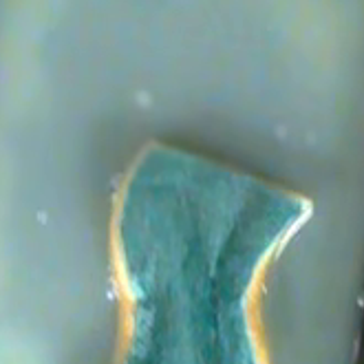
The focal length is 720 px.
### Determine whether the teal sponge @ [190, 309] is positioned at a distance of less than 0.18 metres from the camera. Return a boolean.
False

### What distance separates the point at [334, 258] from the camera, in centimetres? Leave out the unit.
29.7

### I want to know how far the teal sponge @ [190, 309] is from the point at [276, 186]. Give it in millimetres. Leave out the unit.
63

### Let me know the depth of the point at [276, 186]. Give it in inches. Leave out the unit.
11.8

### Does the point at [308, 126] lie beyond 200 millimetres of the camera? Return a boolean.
True

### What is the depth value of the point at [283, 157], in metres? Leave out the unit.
0.301

